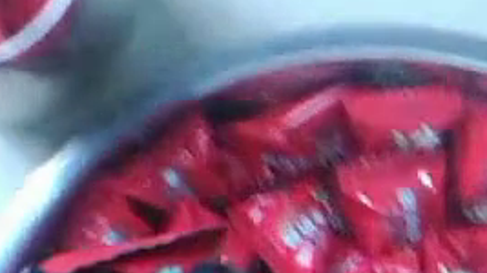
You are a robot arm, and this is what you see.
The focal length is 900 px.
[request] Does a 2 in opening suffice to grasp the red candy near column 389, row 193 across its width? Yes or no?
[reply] Yes
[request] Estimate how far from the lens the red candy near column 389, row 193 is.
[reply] 238 mm
